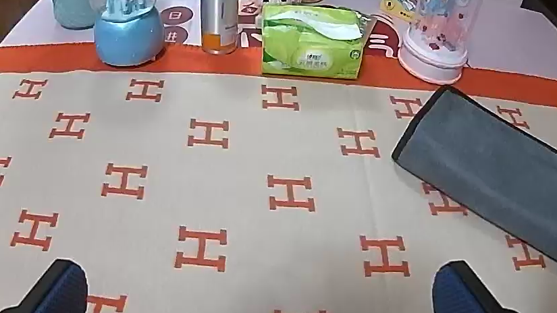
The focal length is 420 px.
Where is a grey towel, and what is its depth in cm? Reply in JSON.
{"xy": [508, 179], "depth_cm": 43.4}
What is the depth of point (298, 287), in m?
0.36
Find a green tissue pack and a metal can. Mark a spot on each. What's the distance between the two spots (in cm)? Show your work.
Green tissue pack: pixel (316, 41), depth: about 52.0 cm
Metal can: pixel (219, 12), depth: about 54.7 cm
Difference across the image: about 13.6 cm
Depth difference = 54.7 - 52.0 = 2.7 cm
Total distance = sqrt(difference across the image^2 + depth difference^2) = sqrt(13.6^2 + 2.7^2) = 13.9 cm
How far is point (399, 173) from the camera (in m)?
0.45
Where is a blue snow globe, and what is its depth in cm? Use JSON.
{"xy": [128, 21], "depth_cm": 51.7}
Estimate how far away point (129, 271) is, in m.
0.36
